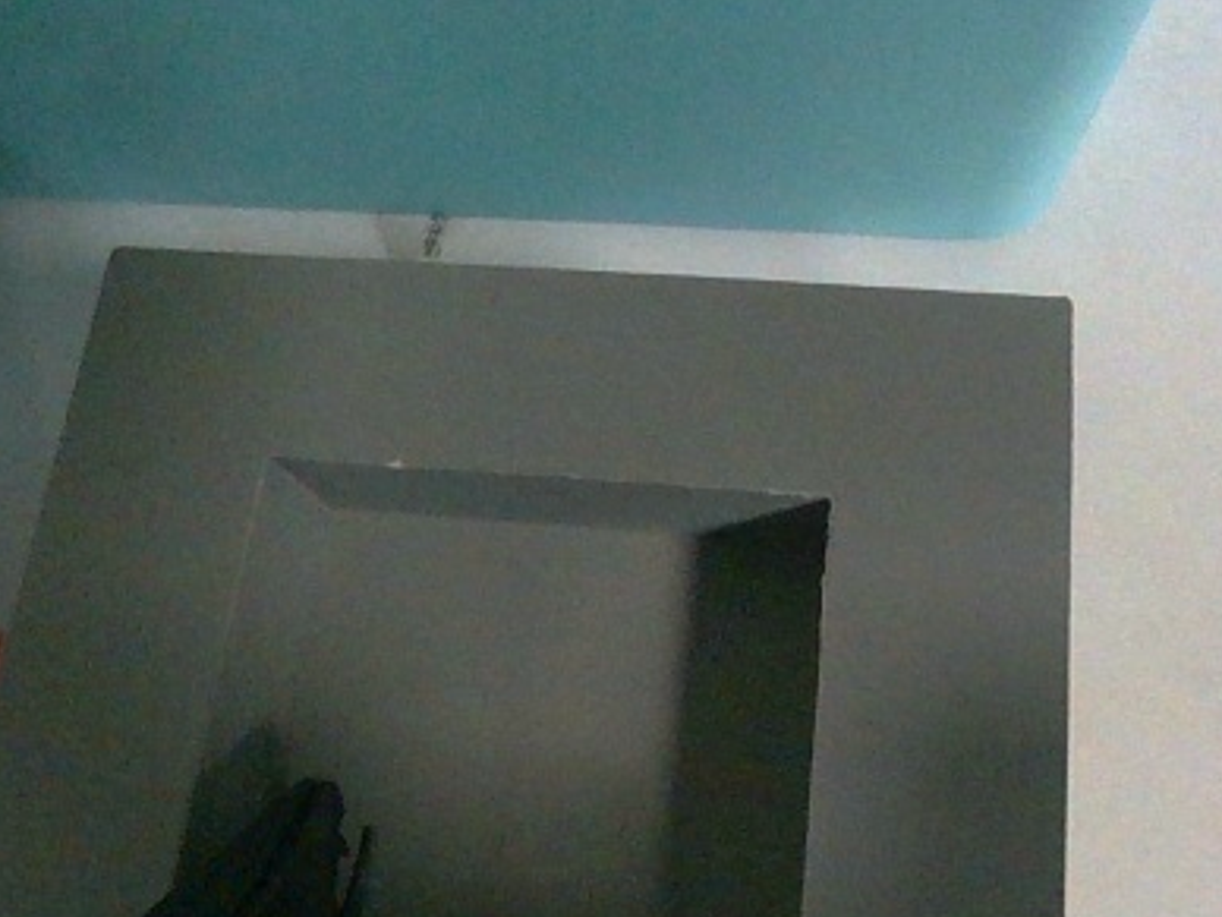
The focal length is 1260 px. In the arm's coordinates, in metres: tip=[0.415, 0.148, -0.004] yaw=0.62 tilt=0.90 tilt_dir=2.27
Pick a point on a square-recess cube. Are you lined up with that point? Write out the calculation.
Square-recess cube: at (949, 691)
Spot straight below the gripper: (796, 794)
Offset right in the picture ≈ 0.012 m
Offset up in the picture ≈ 0.008 m
Picture right, in the arm's axes = (cos(yaw), sin(yaw)) = (cos(0.62), sin(0.62)) = (0.814, 0.581)
Picture up, in the arm's axes = (-sin(yaw), cos(yaw)) = (-0.581, 0.814)
Move = offset right * picture right + offset up * picture up = 0.012 * (0.814, 0.581) + 0.008 * (-0.581, 0.814) = (0.005, 0.013) m
Target = tip + move = (0.415, 0.148) + (0.005, 0.013) = (0.420, 0.161) m
Distance to move = sqrt(0.005^2 + 0.013^2) = 0.014 m
Lined up (within 0.02 m)? 0.014 < 0.02, so yes
